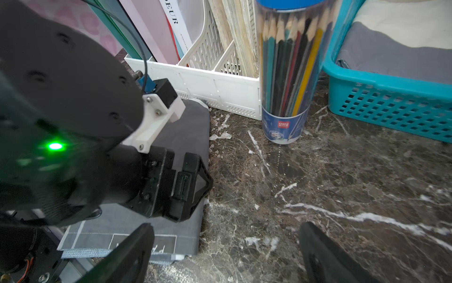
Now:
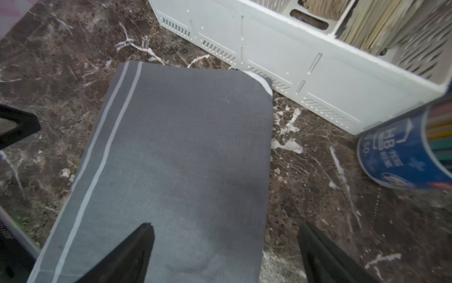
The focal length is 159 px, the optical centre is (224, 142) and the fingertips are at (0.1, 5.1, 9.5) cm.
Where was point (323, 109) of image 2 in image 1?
[238, 109]
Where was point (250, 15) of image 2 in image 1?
[181, 71]
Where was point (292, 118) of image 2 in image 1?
[225, 120]
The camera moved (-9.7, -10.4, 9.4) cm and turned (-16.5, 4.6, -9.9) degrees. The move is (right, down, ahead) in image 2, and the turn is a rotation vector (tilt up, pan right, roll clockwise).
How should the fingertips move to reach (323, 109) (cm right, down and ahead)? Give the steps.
In image 1: (238, 109)
Lens distortion: small
Without the rotation = (238, 109) rotated by (16.5, -4.6, 9.9) degrees = (236, 59)
Shift in x = 236 − 323 = -87 px
Pixels from centre = 236 − 224 = 12 px
Depth = (focal length × move right − pixels from centre × move ahead) / shift = (159 × (-9.7) − 12 × 9.4) / (-87) = (-1542.3 − 112.8) / (-87) = -1655.1 / (-87) = 19.0 cm
Right of the camera ≈ 12.0 cm
Down from the camera ≈ -3.6 cm
Offset = (right, down, depth) − fingertips = (12.0, -3.6, 19.0) − (0.1, 5.1, 9.5) = (11.9, -8.7, 9.5) cm
Between the fingers? no
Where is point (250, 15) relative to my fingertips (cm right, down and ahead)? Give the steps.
In image 1: (181, 71)
Lens distortion: small
Without the rotation = (181, 71) rotated by (16.5, -4.6, 9.9) degrees = (177, -7)
Shift in x = 177 − 250 = -73 px
Pixels from centre = 177 − 224 = -47 px
Depth = (focal length × move right − pixels from centre × move ahead) / shift = (159 × (-9.7) − (-47) × 9.4) / (-73) = (-1542.3 − (-441.8)) / (-73) = -1100.5 / (-73) = 15.1 cm
Right of the camera ≈ 2.5 cm
Down from the camera ≈ -11.2 cm
Offset = (right, down, depth) − fingertips = (2.5, -11.2, 15.1) − (0.1, 5.1, 9.5) = (2.4, -16.3, 5.6) cm
Between the fingers? no
